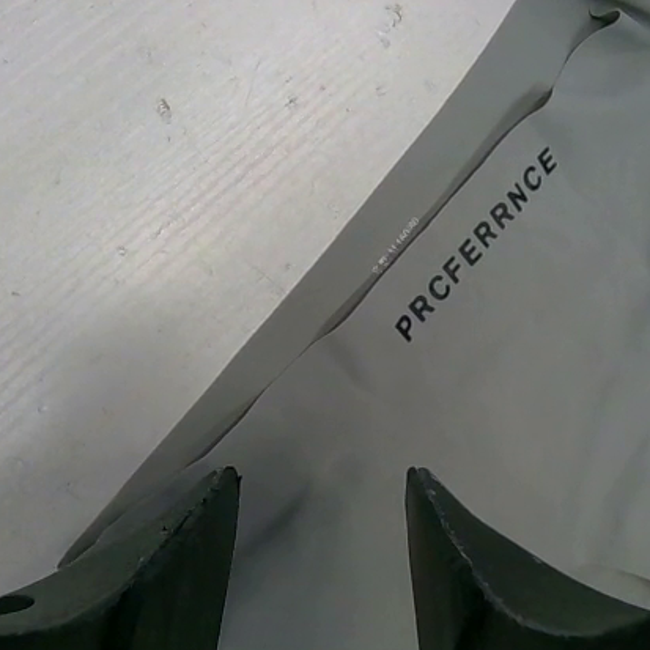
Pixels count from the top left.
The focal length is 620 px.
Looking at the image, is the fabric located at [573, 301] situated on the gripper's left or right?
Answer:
Going by the photo, right.
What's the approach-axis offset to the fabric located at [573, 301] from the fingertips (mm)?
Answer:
79 millimeters.
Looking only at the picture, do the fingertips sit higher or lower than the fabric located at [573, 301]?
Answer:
In the picture, the fingertips appear lower than the fabric located at [573, 301].
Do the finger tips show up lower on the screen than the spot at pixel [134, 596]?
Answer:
No.
